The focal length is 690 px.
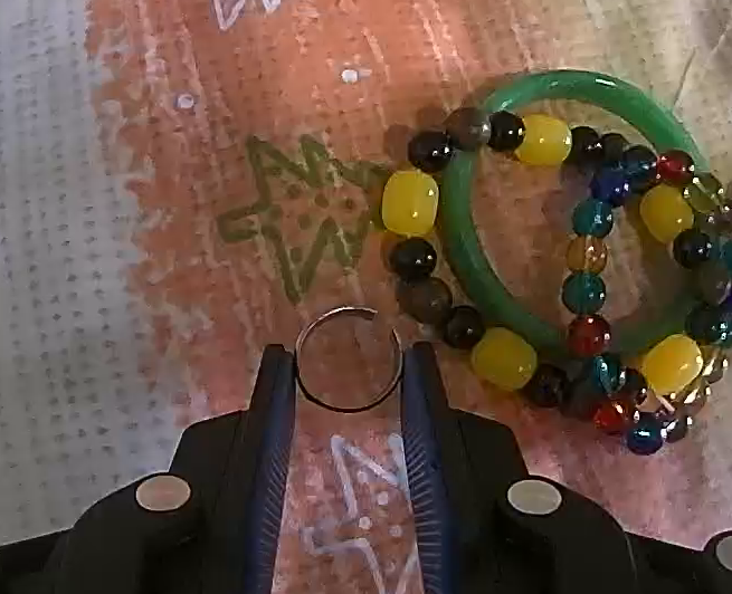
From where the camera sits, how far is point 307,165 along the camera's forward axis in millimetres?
152

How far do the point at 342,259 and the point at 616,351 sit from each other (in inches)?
2.54

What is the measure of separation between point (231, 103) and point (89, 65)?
1.46 inches

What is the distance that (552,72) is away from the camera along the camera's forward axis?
0.162 metres

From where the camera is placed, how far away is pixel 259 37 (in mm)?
157

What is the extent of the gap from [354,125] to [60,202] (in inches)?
2.74

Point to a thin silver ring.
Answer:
[349,375]

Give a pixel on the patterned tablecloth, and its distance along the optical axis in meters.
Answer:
(0, 134), 0.141 meters

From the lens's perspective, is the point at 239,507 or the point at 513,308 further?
the point at 513,308

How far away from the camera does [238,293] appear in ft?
0.467

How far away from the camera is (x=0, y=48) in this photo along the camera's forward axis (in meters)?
0.146

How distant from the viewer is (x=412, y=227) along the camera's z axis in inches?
5.73

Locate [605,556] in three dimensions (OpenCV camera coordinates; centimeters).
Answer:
(2.6, 3.0, 7.0)

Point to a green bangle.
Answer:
(464, 235)

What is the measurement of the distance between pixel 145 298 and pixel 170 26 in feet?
0.225

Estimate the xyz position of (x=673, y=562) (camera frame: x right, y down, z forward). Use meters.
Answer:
(0.036, 0.032, 0.071)

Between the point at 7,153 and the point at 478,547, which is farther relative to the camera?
the point at 7,153

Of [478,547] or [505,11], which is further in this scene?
[505,11]

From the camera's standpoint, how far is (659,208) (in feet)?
0.504

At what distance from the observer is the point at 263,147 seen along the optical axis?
5.95 inches
